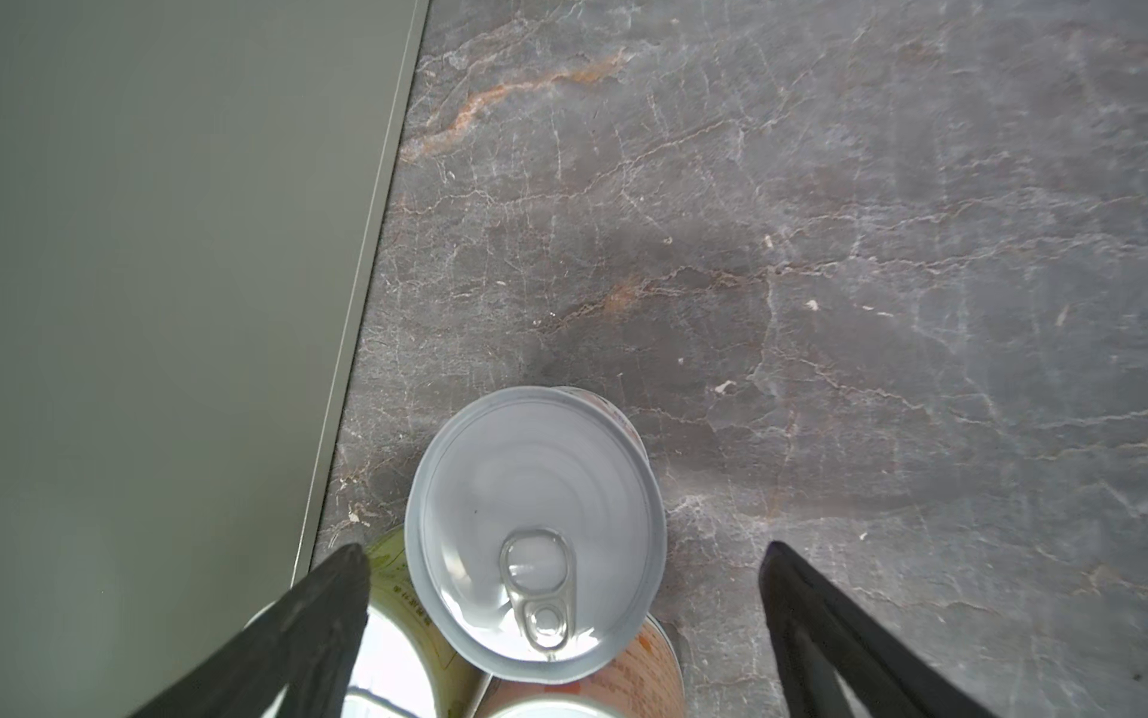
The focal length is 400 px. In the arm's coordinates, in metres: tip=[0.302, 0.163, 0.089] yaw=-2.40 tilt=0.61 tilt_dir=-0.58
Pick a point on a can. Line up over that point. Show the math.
Can: pixel (536, 517)
Where the gripper would land: (571, 543)
Gap right in the picture ≈ -0.010 m
Gap up in the picture ≈ 0.007 m
Picture right, in the arm's axes = (cos(yaw), sin(yaw)) = (cos(-2.40), sin(-2.40)) = (-0.737, -0.675)
Picture up, in the arm's axes = (-sin(yaw), cos(yaw)) = (0.675, -0.737)
Move = gap right · picture right + gap up · picture up = -0.010 · (-0.737, -0.675) + 0.007 · (0.675, -0.737) = (0.012, 0.002) m
Target = tip + move = (0.302, 0.163) + (0.012, 0.002) = (0.314, 0.165) m
Length of the move = √(0.012² + 0.002²) = 0.012 m
Already lined up (within 0.02 m)? 0.012 < 0.02, so yes
